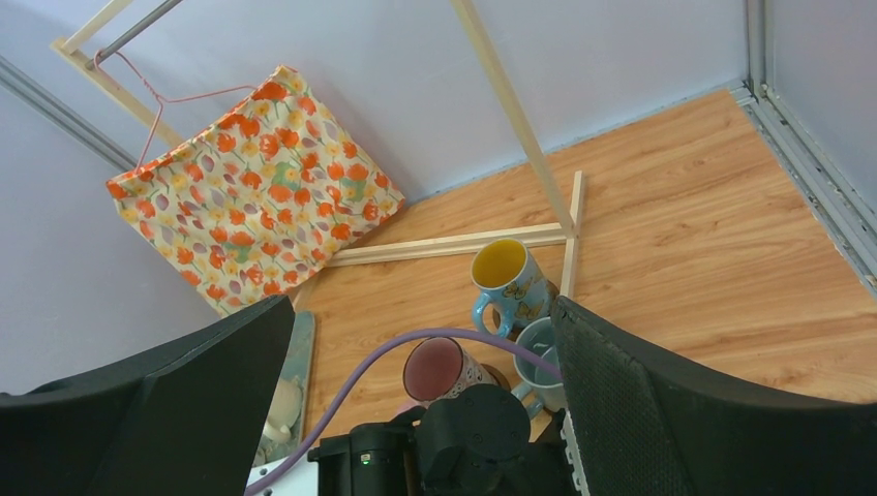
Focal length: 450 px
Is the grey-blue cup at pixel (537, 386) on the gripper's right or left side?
right
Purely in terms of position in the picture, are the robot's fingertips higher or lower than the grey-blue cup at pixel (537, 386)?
higher
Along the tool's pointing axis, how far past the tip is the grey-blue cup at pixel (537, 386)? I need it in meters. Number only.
0.121
